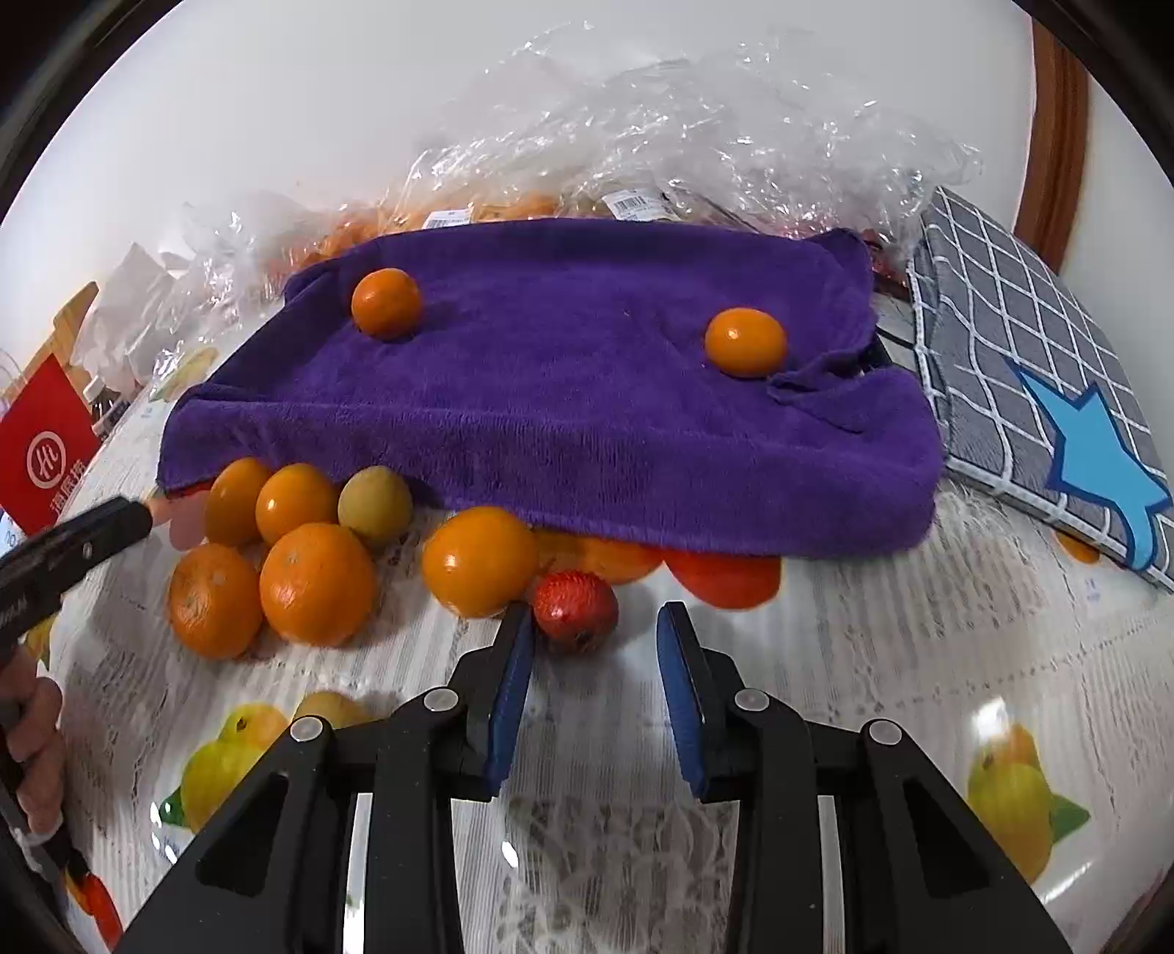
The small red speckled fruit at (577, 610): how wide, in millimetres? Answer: 21
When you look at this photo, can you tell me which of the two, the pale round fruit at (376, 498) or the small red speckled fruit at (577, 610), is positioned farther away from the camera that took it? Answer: pale round fruit
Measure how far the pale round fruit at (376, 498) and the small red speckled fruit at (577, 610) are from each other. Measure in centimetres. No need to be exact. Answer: 8
